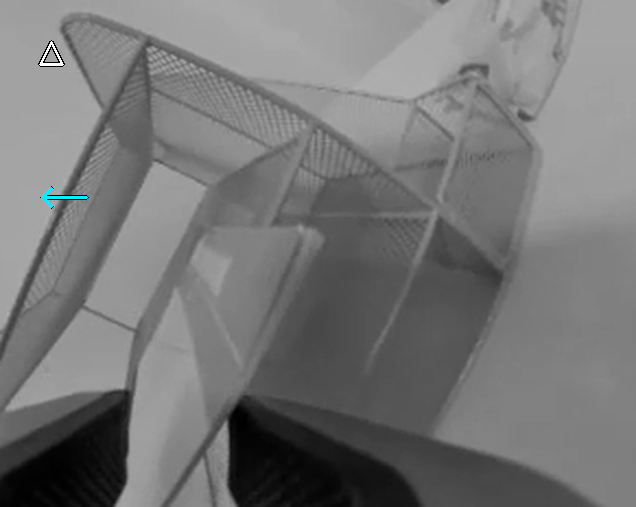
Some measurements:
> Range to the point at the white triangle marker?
0.409m
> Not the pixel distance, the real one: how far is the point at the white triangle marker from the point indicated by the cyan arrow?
0.294m
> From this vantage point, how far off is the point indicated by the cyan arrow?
0.397m
